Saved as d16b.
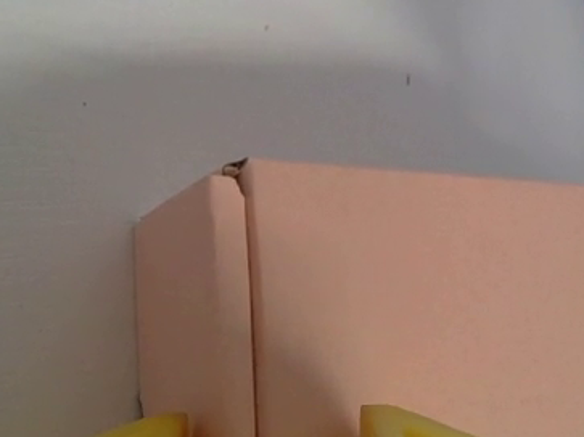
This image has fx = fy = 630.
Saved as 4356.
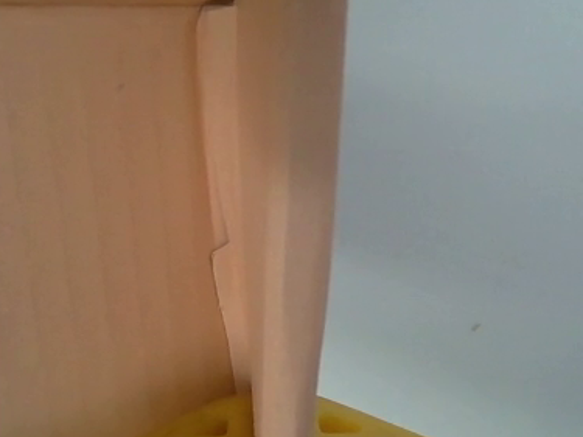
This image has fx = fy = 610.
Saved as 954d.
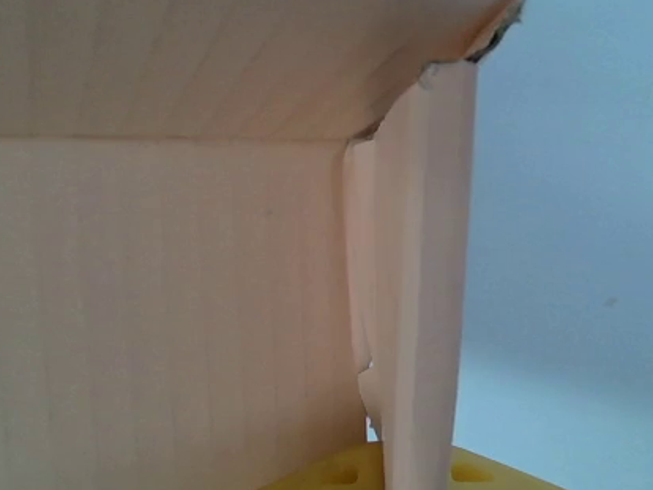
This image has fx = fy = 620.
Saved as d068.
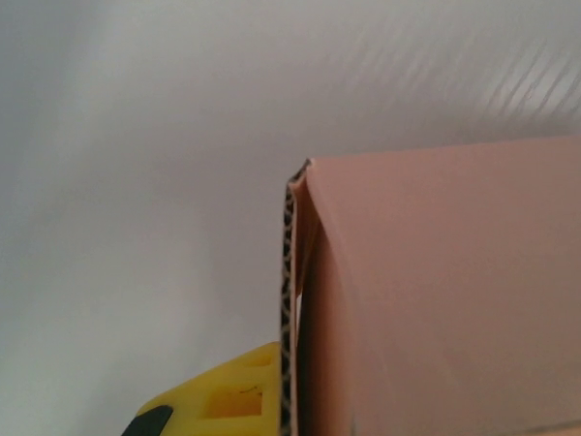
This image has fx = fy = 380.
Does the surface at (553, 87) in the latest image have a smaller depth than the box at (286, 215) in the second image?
no
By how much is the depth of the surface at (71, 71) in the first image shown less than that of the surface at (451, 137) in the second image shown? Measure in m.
0.226 m
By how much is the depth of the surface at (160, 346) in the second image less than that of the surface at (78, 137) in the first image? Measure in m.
0.028 m
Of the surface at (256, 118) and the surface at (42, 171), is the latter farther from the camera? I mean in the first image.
no
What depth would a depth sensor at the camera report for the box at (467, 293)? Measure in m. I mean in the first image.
0.118 m
